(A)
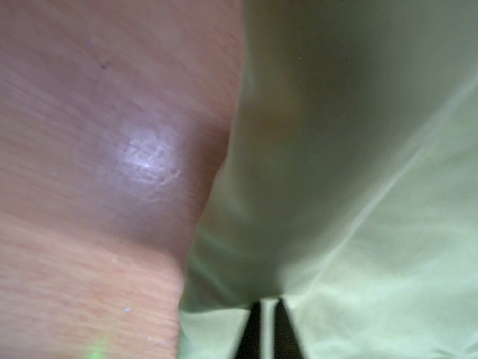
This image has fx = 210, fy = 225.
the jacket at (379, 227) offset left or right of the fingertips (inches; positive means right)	+2.0
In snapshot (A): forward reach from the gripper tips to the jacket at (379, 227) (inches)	0.5
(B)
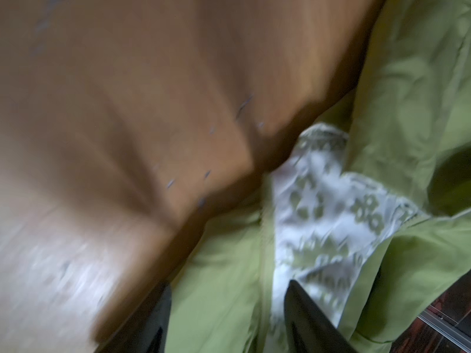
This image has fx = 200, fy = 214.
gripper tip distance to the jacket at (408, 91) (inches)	6.3
